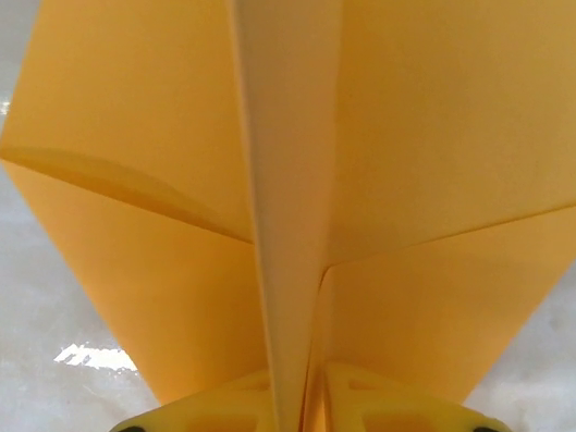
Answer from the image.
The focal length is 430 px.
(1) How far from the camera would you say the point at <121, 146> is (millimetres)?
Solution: 75 millimetres
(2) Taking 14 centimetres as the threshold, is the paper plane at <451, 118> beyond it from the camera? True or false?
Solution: false
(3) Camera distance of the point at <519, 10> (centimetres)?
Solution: 7 centimetres
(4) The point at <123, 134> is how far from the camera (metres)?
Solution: 0.07 metres
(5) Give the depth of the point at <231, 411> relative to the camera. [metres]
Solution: 0.07 metres
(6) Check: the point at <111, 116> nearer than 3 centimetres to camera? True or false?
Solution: false
